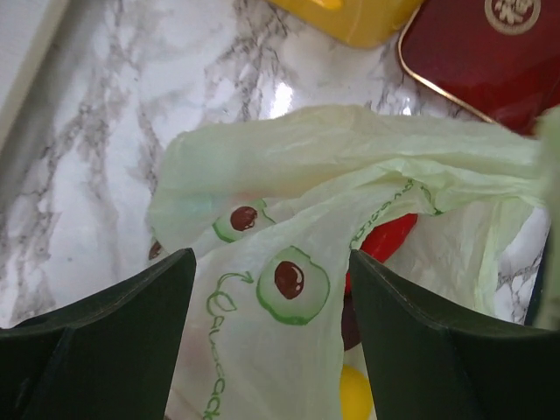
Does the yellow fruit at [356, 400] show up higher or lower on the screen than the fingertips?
Lower

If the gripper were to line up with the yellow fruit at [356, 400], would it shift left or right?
Right

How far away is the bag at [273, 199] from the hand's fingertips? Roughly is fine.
11 cm

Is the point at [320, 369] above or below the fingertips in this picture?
Below

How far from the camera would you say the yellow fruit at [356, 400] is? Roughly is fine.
30 cm

